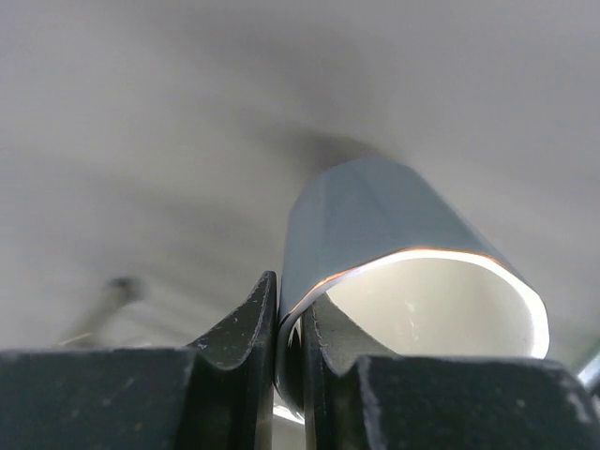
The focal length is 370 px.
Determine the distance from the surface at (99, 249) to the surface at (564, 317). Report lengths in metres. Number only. 0.367
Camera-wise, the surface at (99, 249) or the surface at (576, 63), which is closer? surface at (576, 63)
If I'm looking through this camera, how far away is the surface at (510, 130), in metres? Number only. 0.209
